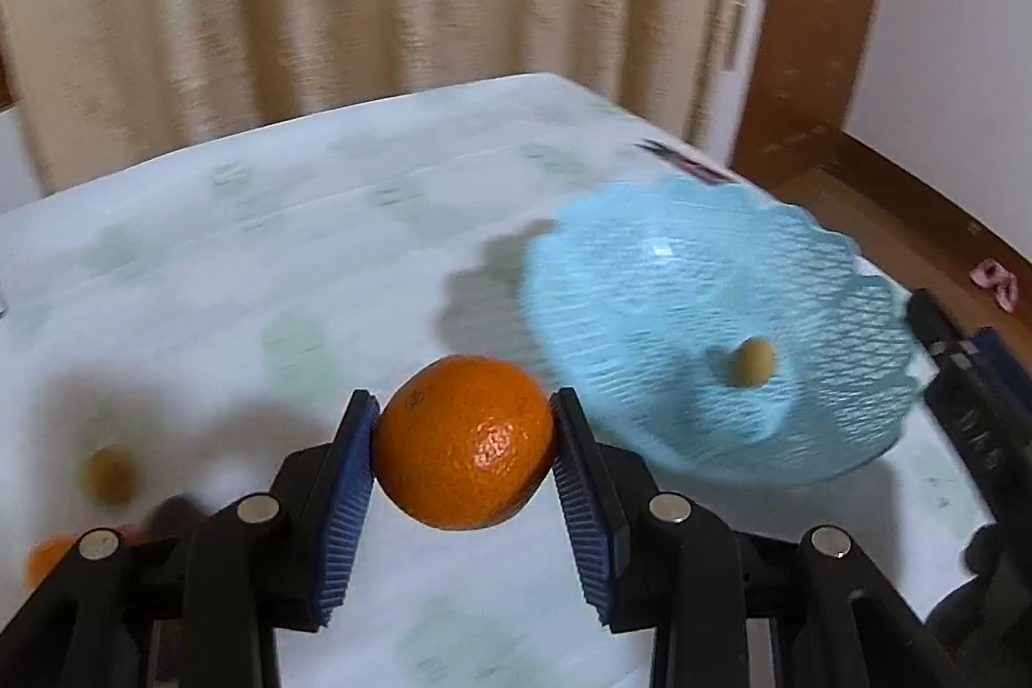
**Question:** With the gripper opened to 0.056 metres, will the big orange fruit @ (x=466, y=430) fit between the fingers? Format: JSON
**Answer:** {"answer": true}

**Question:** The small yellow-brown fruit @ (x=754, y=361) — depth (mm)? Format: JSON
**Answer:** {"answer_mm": 251}

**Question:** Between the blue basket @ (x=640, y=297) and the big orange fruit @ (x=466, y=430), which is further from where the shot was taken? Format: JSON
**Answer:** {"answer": "blue basket"}

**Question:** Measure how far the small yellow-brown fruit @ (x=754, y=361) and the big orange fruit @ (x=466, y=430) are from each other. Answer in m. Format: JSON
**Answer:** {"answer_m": 0.213}

